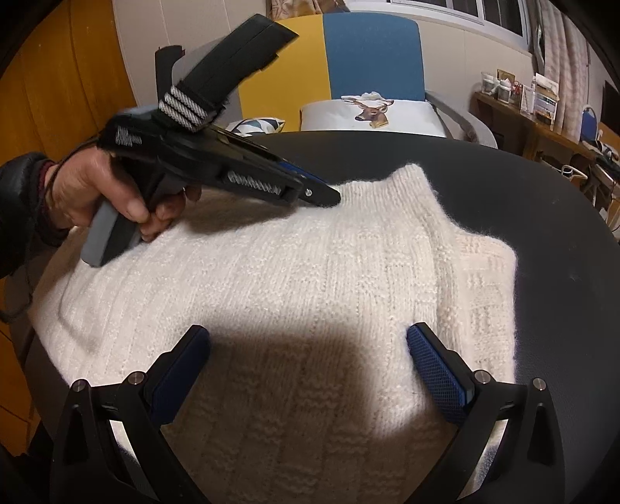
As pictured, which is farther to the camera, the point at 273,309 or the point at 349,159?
the point at 349,159

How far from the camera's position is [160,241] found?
16.0 centimetres

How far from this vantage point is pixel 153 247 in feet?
0.51

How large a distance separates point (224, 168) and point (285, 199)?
4.2 centimetres

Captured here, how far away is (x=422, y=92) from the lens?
70.2 centimetres

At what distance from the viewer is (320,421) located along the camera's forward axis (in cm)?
9.5

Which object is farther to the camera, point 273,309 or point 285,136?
point 285,136

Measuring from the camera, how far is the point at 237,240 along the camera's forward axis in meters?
0.17

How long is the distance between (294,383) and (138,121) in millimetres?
152

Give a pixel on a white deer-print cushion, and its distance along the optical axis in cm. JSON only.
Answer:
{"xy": [368, 111], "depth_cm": 64.4}

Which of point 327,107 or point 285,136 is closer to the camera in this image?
point 285,136

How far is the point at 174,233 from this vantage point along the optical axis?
6.52 inches

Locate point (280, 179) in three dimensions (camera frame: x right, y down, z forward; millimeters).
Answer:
(-14, -44, 128)

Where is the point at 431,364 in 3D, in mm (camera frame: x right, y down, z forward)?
(56, 47, 87)

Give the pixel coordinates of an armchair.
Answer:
(372, 50)

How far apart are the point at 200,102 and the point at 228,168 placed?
42 mm

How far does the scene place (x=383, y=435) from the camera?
8.6 cm

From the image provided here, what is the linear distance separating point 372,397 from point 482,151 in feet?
1.39

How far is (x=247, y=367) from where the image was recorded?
0.11 m
